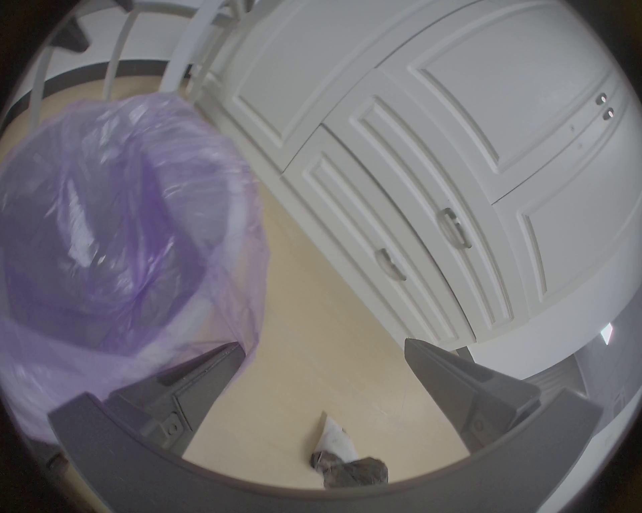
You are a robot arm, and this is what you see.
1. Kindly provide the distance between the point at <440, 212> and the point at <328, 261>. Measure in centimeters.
around 34.4 cm
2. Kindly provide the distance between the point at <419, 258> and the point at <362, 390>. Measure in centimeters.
around 37.2 cm
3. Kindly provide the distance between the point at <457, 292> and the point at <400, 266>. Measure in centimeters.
around 17.5 cm
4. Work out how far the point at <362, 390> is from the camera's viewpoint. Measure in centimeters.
around 37.6 cm
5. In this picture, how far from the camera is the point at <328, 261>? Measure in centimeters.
around 54.9 cm
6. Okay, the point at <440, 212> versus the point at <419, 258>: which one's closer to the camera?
the point at <440, 212>
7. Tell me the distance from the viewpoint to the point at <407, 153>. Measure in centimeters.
around 31.6 cm
